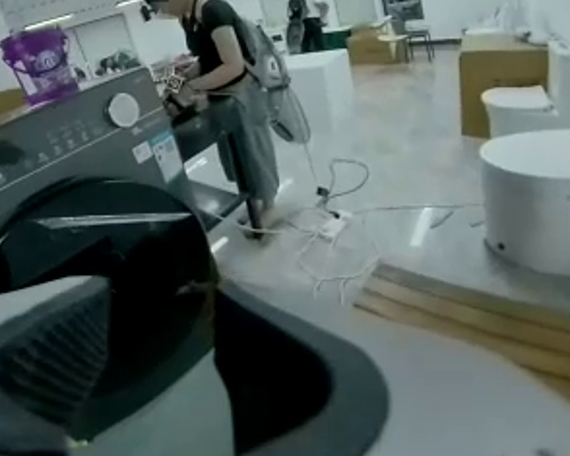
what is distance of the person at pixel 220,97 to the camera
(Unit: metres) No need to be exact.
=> 1.2 m.
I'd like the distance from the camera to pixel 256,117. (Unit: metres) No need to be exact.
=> 1.4 m.
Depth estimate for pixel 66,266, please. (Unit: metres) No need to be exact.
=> 0.4 m.
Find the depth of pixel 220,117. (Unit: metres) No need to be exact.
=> 1.2 m.
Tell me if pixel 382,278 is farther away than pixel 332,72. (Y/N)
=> N.
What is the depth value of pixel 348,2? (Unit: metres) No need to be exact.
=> 4.5 m.
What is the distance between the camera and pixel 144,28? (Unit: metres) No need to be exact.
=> 3.6 m.
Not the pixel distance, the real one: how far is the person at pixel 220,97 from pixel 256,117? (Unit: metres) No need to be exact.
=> 0.2 m.
